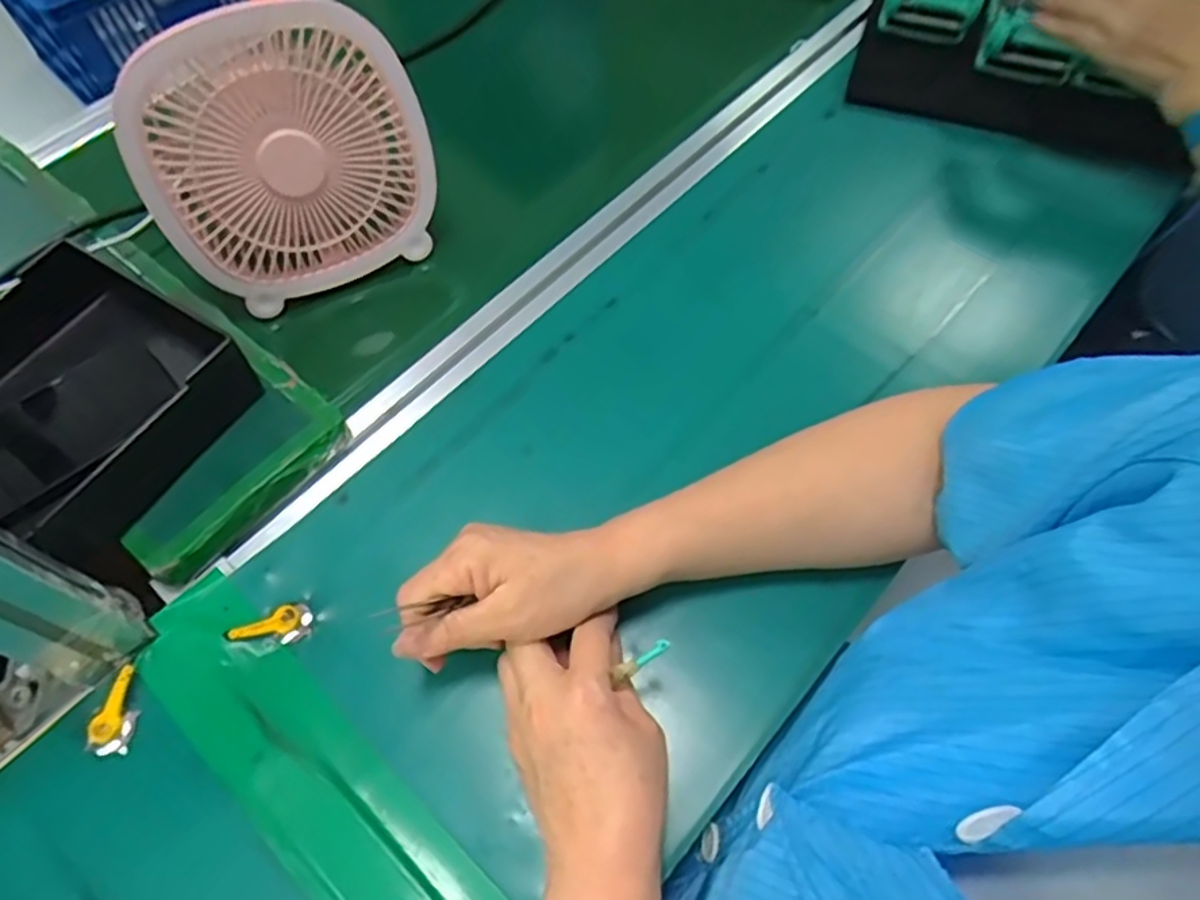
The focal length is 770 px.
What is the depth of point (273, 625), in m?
0.453
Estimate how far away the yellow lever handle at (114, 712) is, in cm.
43.0
